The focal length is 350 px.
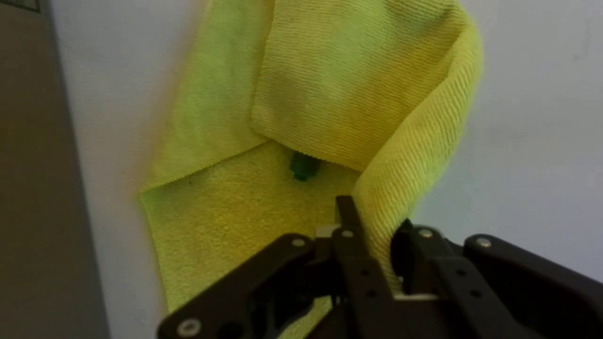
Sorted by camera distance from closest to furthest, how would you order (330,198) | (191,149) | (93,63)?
(330,198) → (191,149) → (93,63)

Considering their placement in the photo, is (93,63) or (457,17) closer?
(457,17)

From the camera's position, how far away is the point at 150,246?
304 mm

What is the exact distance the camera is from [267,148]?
24.3 centimetres

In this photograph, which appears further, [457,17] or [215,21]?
[215,21]

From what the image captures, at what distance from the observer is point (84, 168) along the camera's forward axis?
32.5 centimetres

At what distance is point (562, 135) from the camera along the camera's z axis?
180mm

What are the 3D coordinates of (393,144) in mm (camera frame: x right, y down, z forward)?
(41, -12, 157)

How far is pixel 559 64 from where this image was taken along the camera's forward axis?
177 millimetres

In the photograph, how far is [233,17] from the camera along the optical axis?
0.24 m

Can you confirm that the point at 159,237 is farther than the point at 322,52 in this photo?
Yes

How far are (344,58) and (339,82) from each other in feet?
0.04

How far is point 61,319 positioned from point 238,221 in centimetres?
19.4

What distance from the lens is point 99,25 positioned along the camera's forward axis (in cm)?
29.7

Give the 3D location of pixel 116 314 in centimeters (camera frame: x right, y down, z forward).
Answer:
(-18.0, 13.9, 33.3)

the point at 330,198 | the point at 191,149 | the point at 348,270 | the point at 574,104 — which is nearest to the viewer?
the point at 348,270

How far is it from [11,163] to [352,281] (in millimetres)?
307

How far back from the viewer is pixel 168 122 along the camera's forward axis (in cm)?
27.6

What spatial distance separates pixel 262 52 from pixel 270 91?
32 millimetres

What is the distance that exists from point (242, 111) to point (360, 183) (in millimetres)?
123

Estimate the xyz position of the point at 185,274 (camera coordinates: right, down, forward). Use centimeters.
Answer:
(-9.6, 8.5, 28.4)

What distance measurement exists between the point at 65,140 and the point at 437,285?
33.8 cm

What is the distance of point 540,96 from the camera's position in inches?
7.14
